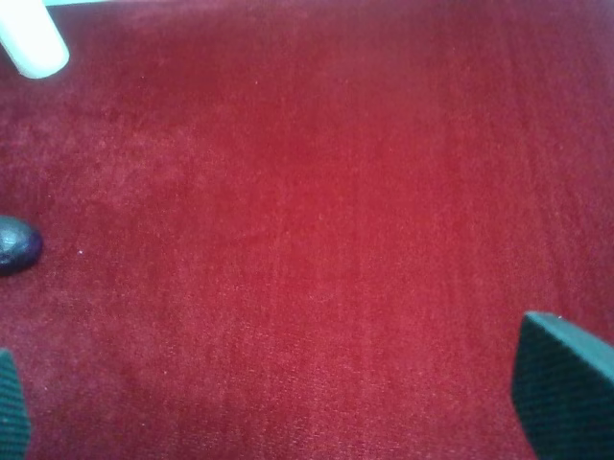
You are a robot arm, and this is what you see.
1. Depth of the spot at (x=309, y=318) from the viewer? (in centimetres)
approx. 40.0 centimetres
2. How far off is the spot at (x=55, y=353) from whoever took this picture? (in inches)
approx. 15.6 inches
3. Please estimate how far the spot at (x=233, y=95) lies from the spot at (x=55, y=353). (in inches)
approx. 10.2 inches
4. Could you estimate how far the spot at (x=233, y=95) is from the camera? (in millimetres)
approx. 522 millimetres
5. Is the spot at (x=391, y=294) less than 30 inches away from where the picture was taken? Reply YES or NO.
YES
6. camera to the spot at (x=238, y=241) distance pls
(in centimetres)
approx. 43.7 centimetres
